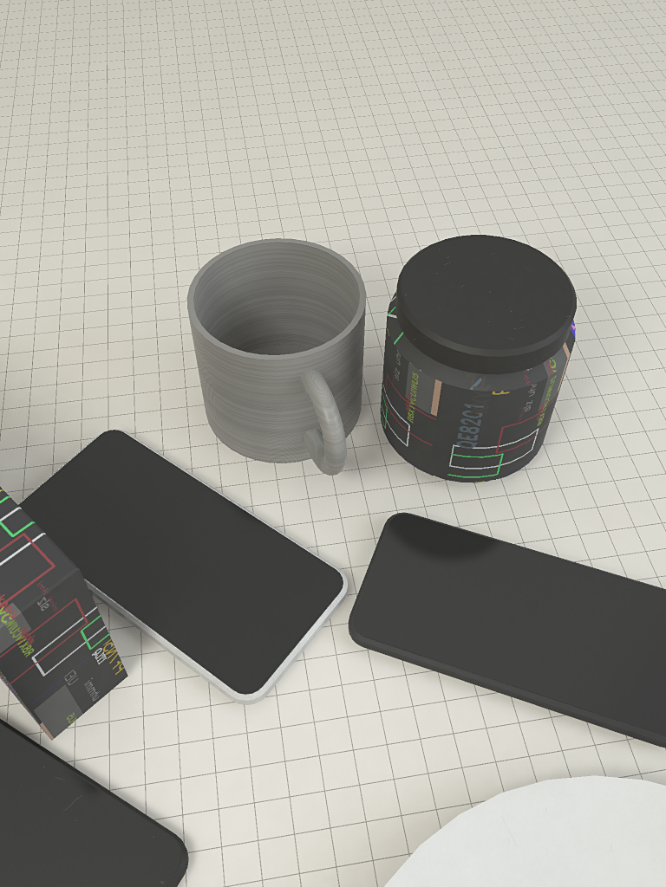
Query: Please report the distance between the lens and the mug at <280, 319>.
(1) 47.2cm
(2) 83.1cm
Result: (1)
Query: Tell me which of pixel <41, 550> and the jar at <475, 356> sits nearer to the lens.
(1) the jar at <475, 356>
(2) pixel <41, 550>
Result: (2)
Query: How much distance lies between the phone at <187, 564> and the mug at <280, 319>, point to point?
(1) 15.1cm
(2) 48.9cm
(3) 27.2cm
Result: (1)
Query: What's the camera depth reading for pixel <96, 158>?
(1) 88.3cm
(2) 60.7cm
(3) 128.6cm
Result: (2)
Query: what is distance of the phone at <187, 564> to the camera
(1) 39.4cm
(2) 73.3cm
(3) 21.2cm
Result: (1)
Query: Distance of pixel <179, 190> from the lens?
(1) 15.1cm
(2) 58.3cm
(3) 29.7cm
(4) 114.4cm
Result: (2)
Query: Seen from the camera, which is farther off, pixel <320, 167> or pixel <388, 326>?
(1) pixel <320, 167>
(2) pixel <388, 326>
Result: (1)
